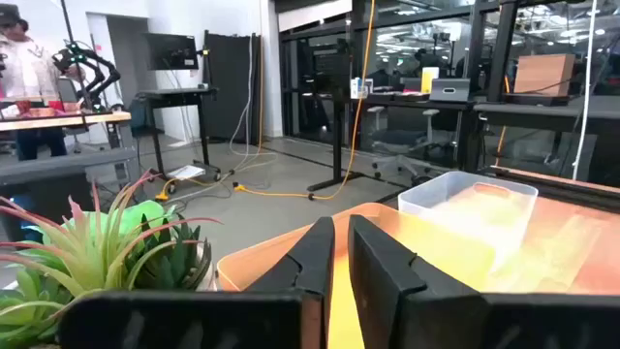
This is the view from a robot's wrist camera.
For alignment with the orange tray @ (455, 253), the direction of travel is right.
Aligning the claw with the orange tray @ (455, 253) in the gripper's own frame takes 15.7 centimeters to the right and 15.4 centimeters down.
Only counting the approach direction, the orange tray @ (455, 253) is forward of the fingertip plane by 21.8 centimeters.
